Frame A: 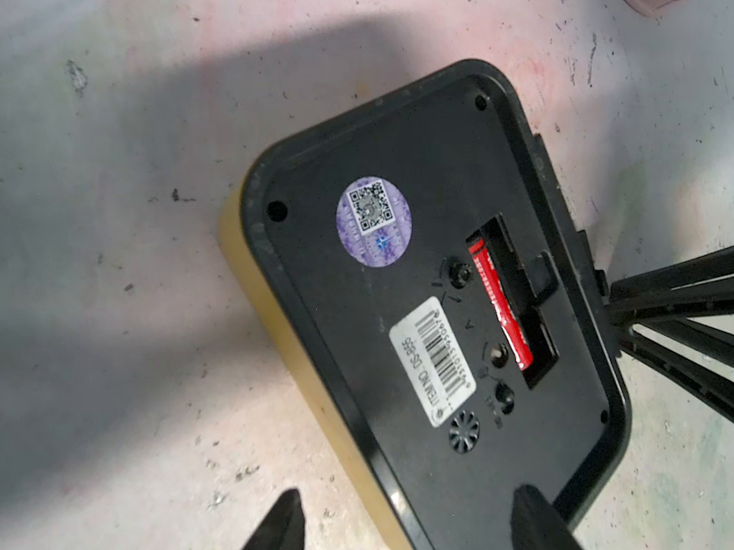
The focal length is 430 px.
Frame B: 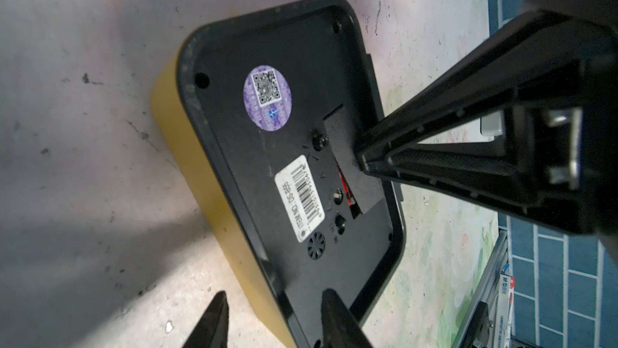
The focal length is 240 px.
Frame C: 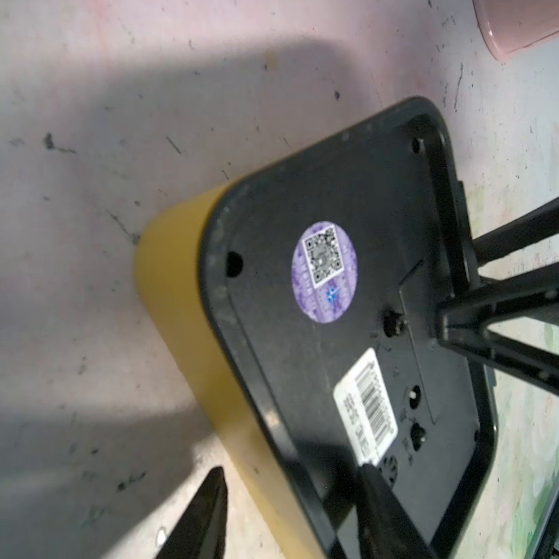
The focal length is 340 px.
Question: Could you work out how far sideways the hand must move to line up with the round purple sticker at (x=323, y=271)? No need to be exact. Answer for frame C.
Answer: Right: 8 mm

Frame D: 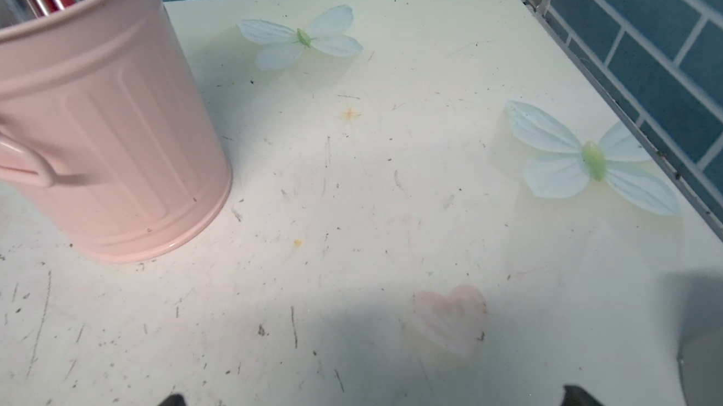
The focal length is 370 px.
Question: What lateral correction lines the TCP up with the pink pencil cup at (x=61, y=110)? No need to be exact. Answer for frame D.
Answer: Left: 109 mm

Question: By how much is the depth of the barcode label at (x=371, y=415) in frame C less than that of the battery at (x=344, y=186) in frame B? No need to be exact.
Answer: 29 mm

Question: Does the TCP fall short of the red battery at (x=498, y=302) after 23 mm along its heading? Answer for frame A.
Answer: Yes

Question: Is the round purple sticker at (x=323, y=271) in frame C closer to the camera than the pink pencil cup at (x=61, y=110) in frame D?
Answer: Yes

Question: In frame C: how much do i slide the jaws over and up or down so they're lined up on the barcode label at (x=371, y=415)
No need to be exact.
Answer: Right: 22 mm; up: 11 mm

